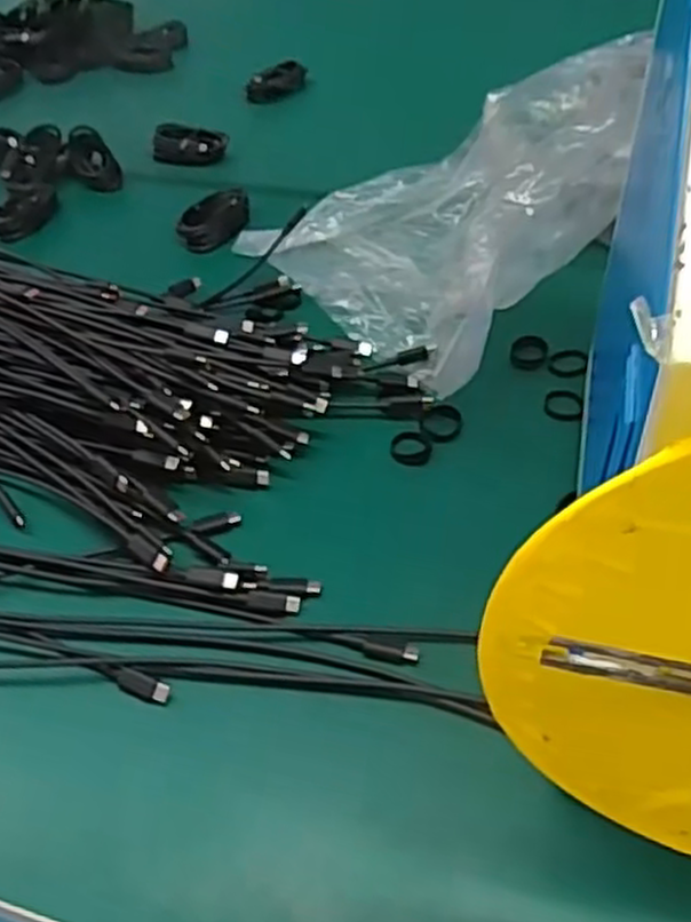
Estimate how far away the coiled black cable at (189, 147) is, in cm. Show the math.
Edges: (152, 139), (226, 153)
Physical size ~ 7.3 cm
Size in pixels = sqrt((226 - 152)**2 + (153 - 139)**2) = 75 px
Focal length ~ 870 px
Depth = focal length * physical size / size in pixels = 870 * 7.3 / 75 = 84.7 cm
